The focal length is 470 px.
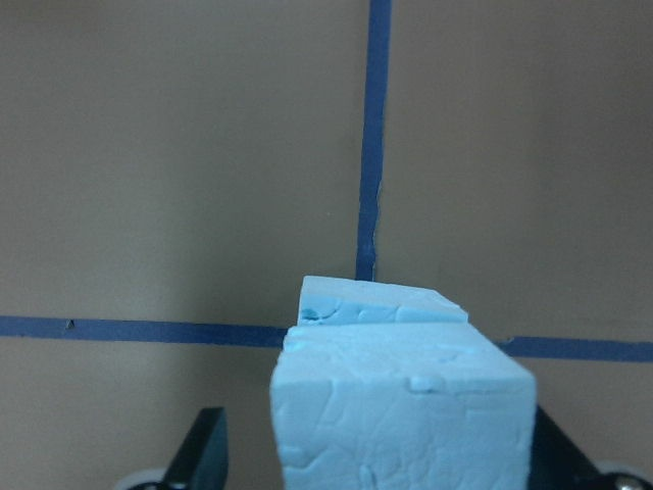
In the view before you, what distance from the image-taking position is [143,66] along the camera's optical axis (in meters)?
0.218

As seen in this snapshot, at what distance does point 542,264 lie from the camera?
221 millimetres

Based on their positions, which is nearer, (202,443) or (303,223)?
(202,443)

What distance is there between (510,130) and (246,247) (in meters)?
0.134

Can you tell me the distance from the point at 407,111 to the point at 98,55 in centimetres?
14.5

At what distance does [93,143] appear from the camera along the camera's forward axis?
0.220 m

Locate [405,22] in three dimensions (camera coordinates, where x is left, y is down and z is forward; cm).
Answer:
(-3.5, -10.2, 21.5)

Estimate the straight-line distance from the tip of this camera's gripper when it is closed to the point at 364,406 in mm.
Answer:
54

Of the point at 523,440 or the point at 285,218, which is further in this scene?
the point at 285,218

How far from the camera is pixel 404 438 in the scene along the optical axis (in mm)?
110

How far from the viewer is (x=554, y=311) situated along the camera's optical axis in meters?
0.222

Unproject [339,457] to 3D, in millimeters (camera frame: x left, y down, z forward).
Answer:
(-2, 49, 111)

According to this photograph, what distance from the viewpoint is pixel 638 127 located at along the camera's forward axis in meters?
0.216

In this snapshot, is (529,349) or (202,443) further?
(529,349)

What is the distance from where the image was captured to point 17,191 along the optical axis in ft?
0.728

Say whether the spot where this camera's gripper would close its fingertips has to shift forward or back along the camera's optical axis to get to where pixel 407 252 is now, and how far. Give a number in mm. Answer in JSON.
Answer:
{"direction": "forward", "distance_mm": 61}

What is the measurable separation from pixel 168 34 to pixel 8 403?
0.630 feet

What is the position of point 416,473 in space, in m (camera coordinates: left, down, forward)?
(-0.021, 0.053, 0.111)

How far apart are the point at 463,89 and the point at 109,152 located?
16.6 centimetres

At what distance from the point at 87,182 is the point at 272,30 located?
0.366 feet

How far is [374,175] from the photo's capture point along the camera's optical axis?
21.9 cm

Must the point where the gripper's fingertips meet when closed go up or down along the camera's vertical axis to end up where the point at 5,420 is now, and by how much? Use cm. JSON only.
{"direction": "down", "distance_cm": 2.7}

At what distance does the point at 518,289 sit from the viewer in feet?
0.726

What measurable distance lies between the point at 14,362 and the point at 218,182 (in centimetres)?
13.2

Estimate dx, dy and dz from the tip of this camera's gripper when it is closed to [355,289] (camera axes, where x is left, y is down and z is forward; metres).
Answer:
(0.002, -0.040, 0.030)
